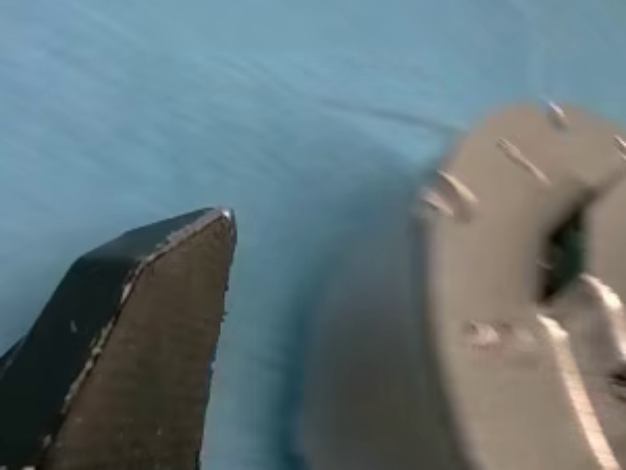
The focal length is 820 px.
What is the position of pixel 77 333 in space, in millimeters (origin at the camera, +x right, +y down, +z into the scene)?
(-19, 8, 71)

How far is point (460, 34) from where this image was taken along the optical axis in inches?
7.60

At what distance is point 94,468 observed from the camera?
0.227 ft

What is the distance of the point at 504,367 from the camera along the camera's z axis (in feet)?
0.301

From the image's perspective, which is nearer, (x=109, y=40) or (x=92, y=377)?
(x=92, y=377)

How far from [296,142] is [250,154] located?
0.034 feet

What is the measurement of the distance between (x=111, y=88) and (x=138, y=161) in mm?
13

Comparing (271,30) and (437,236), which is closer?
(437,236)

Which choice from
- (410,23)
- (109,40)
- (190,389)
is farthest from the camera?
(410,23)

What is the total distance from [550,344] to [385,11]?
105mm

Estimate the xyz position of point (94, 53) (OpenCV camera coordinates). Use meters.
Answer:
(-0.034, -0.028, 0.132)

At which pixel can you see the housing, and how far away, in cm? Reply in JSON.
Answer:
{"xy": [604, 404], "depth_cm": 9.2}

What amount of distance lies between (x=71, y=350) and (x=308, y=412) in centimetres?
4.9

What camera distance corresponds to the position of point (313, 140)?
0.149 meters

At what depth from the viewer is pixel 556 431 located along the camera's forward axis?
0.089 meters

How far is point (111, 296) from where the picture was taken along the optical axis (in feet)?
0.244

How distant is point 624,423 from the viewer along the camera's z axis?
0.090m

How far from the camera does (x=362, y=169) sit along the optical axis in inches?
6.00
